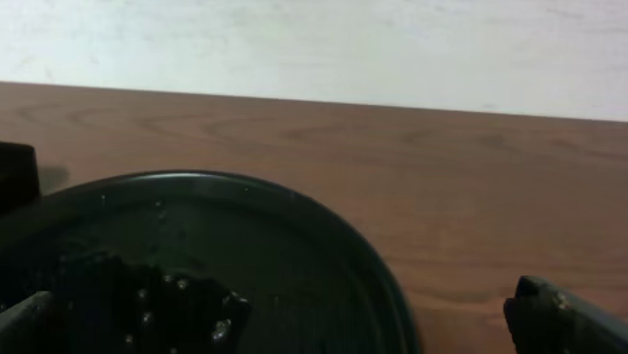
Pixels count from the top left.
> At what distance from the camera does pixel (97, 211) appear? A rough figure will do. Write numbers in words.
Thirty-nine centimetres
> Could you check if pixel (251, 237) is closer to the camera than 50 centimetres? (Y/N)
Y
> Please determine whether pixel (390, 93) is closer to the camera than pixel (353, 157). (Y/N)
N
> Under 30 centimetres from the camera, pixel (297, 213)? (Y/N)
N
> How far is pixel (231, 326) from pixel (623, 172)? A rough figure will do. Write numbers in words.
Forty-two centimetres
